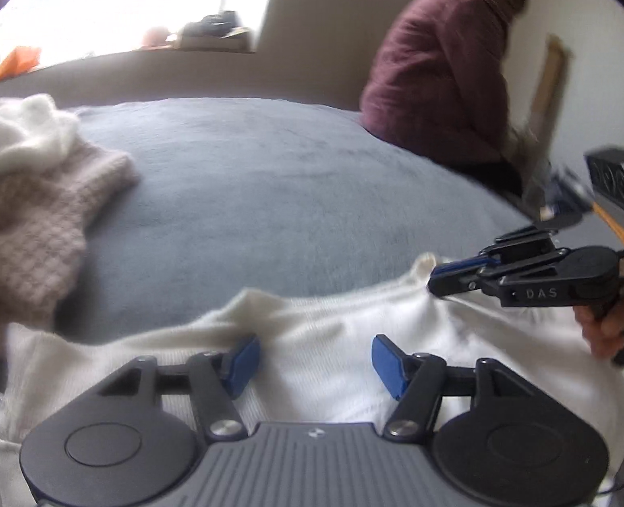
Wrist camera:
How far back from the lens is the point at (185, 344)? 14.1 cm.
How far back from the lens is the point at (329, 136)? 56.4 cm.
How far back from the lens is the point at (277, 81)? 133.0 cm.
